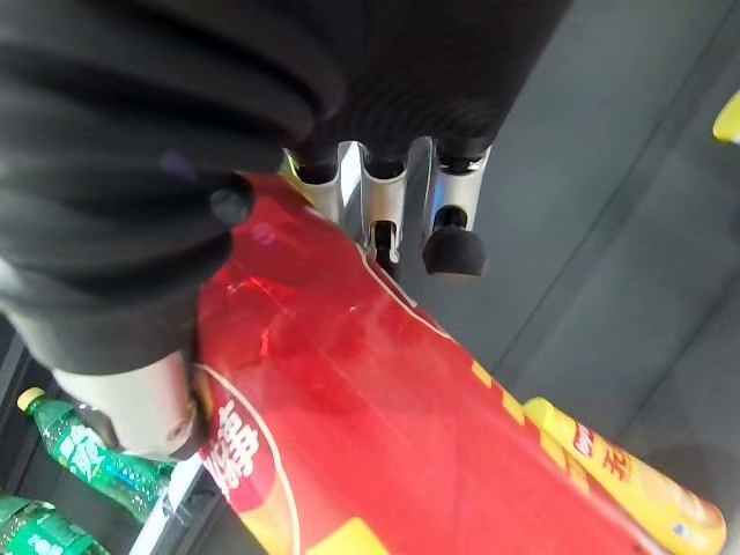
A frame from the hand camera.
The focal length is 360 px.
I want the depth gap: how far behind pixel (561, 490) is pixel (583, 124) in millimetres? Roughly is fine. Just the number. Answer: 463
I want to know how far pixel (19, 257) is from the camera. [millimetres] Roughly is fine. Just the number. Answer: 52
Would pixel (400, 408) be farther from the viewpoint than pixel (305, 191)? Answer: no
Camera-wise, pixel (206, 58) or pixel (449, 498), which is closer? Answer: pixel (206, 58)
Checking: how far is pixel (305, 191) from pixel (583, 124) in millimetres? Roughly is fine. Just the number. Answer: 594
